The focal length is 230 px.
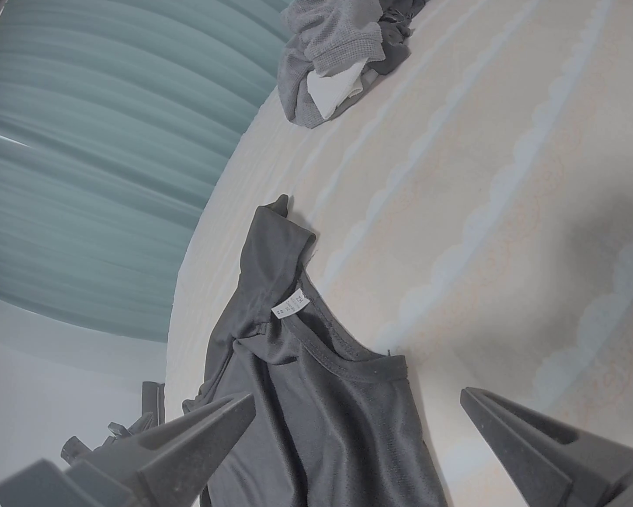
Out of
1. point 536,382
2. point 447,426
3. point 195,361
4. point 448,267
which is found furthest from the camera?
point 195,361

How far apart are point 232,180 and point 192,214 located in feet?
3.315

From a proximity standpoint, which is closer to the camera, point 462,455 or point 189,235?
point 462,455

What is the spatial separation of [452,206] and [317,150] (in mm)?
205

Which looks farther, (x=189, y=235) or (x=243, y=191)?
(x=189, y=235)

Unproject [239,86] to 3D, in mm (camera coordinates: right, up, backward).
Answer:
(-470, 969, -1155)

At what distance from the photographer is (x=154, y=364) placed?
1.928 m

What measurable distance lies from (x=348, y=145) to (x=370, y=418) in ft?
0.780

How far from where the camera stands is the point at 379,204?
0.530 feet

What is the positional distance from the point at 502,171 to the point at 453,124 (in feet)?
0.192

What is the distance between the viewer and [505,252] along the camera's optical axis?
0.084m

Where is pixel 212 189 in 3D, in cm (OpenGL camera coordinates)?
(-70.7, 43.8, -148.4)

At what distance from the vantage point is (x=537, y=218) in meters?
0.075

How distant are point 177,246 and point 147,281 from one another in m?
0.465

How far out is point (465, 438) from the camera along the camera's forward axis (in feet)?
0.218

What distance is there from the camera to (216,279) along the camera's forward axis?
1.481ft

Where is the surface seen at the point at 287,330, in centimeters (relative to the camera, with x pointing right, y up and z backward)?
(-2.4, -6.1, -17.7)

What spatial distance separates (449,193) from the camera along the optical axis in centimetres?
11.9

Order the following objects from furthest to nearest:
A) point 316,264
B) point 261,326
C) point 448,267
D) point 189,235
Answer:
point 189,235
point 261,326
point 316,264
point 448,267

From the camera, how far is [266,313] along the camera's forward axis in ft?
0.690

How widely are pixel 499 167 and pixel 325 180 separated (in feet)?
0.543

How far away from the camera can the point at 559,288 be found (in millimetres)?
60

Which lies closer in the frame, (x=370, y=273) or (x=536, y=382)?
(x=536, y=382)
